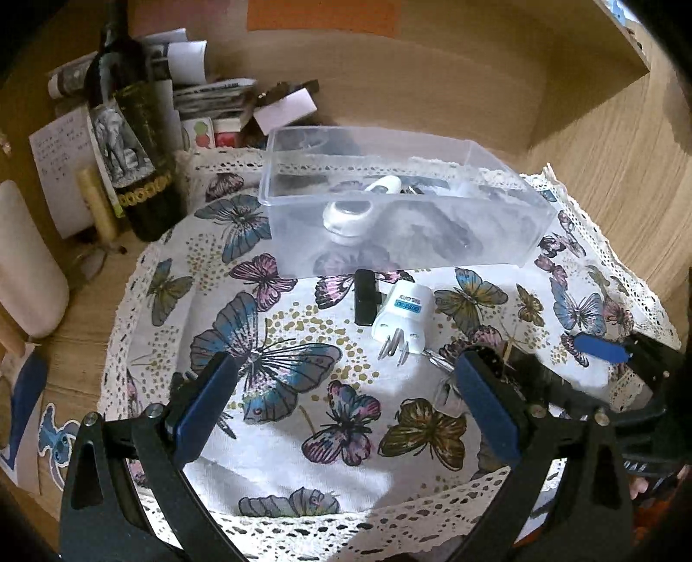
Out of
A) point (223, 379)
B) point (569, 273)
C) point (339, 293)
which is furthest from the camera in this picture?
point (569, 273)

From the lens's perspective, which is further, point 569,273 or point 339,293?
point 569,273

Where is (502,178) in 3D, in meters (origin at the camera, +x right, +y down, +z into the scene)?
(0.178, -0.115, 0.248)

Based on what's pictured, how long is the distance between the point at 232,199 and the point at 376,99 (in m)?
0.258

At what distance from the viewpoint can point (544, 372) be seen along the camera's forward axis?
14.5 cm

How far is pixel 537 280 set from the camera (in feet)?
0.753

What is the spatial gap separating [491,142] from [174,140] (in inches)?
19.87

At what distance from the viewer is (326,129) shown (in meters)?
0.252

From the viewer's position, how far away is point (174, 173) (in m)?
0.220

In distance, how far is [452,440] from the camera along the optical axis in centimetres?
12.8

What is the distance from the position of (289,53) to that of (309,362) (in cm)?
37.3

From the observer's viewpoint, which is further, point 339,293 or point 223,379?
point 339,293

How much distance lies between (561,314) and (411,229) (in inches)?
7.28

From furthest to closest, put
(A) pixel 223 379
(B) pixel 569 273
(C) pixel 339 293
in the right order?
1. (B) pixel 569 273
2. (C) pixel 339 293
3. (A) pixel 223 379

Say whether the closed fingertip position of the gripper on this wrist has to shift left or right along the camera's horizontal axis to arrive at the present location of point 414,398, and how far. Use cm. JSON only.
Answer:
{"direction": "right", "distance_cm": 4.2}

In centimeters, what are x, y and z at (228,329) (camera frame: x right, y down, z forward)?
(-7.9, 3.4, 16.4)

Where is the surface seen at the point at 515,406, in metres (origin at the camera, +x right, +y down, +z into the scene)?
(0.053, 0.040, 0.064)

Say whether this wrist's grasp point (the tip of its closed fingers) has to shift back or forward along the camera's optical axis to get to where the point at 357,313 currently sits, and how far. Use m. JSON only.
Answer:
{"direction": "forward", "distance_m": 0.050}

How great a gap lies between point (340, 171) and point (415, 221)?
179 millimetres

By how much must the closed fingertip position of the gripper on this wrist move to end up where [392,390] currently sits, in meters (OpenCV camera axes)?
(0.028, 0.033, 0.020)

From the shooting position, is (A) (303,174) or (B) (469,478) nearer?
(B) (469,478)

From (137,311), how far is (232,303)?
87 millimetres

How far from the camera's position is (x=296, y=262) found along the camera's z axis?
18.8cm

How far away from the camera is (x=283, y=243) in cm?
17.1

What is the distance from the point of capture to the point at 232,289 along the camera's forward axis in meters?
0.186

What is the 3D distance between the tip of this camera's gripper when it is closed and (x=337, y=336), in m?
0.043

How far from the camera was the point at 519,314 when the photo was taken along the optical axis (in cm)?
19.8
